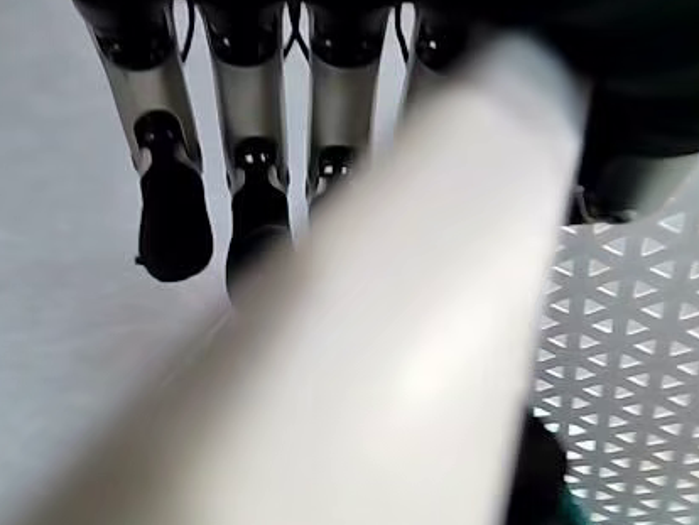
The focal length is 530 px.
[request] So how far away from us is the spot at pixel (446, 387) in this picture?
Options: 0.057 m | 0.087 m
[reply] 0.057 m
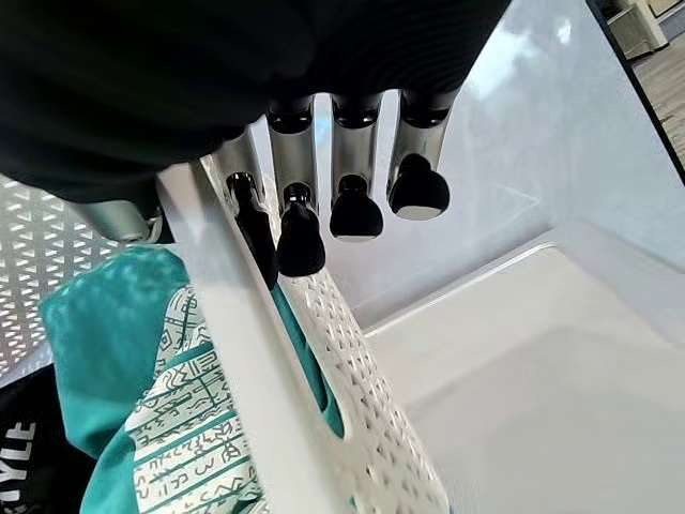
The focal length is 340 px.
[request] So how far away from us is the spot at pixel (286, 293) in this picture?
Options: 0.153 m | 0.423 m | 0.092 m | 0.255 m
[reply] 0.153 m
